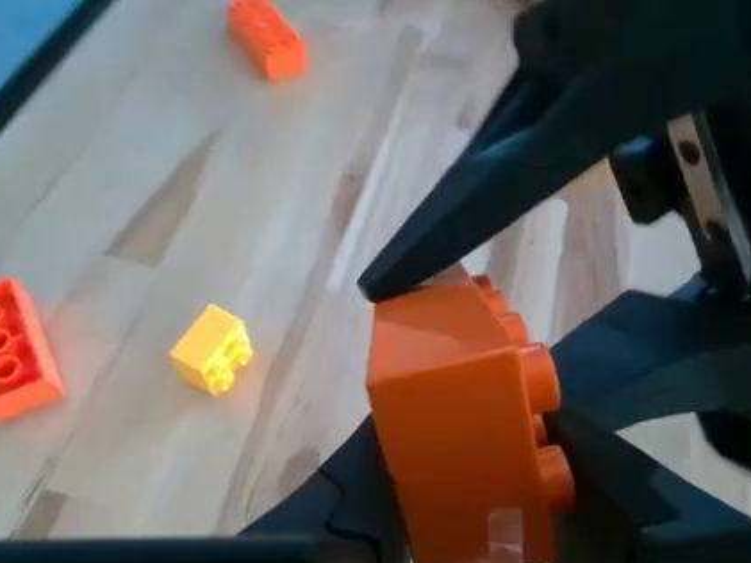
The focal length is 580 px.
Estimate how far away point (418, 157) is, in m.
0.389
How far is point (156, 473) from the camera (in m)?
0.274
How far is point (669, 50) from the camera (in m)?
0.107
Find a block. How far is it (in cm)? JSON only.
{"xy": [213, 353], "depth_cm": 27.4}
